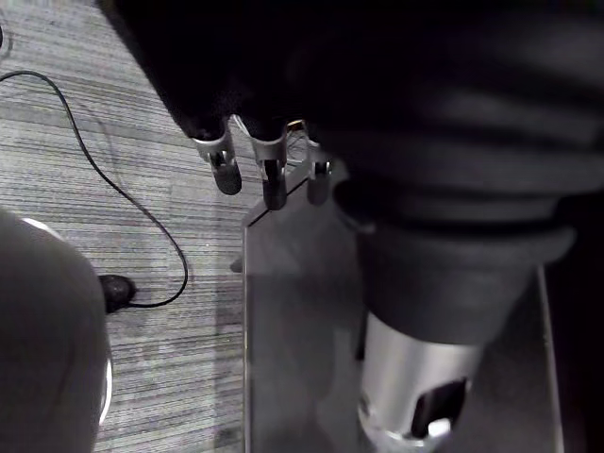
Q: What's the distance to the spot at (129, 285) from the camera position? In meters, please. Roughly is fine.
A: 0.51
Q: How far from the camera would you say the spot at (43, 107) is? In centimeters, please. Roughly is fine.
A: 52
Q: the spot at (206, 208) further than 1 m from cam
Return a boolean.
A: false
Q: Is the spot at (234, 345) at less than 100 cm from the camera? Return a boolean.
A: true
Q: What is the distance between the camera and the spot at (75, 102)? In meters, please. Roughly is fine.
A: 0.54
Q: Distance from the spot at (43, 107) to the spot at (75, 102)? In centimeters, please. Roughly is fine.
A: 5
